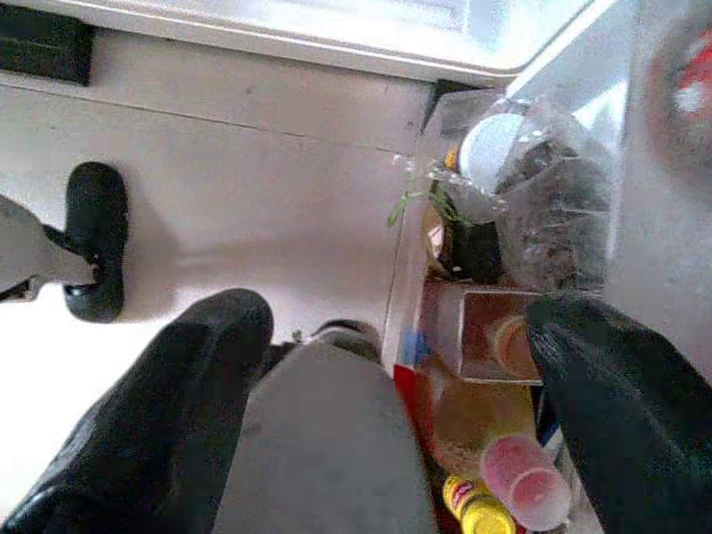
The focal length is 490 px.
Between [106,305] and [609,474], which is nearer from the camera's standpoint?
[609,474]

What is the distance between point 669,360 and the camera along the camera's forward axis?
0.230ft

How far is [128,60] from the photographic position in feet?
1.779

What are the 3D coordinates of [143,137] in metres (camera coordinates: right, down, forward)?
(-0.246, -0.150, 0.560)

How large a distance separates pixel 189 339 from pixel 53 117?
1.994 ft

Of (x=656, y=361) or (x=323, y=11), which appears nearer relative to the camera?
(x=656, y=361)

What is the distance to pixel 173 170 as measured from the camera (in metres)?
0.566

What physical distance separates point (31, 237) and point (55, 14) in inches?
9.97

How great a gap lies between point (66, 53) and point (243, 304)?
549mm

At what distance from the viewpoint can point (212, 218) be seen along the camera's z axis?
22.59 inches

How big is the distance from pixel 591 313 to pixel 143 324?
1.910 feet

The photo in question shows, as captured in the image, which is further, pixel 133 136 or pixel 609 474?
pixel 133 136

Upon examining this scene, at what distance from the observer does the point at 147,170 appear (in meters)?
0.566

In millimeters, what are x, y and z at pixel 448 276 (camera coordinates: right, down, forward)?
(82, 8, 430)

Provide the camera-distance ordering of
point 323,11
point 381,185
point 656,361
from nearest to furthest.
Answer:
point 656,361, point 323,11, point 381,185

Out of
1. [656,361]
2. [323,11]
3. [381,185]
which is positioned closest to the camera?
[656,361]

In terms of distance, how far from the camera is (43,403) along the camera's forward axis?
0.580 m

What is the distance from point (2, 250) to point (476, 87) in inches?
17.41

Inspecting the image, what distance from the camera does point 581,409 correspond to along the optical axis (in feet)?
0.266

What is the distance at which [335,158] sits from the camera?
0.564 metres

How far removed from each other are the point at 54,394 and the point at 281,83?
17.96 inches

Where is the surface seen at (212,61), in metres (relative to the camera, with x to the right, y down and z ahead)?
(-0.162, -0.232, 0.542)

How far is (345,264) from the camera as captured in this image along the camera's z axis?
581 mm
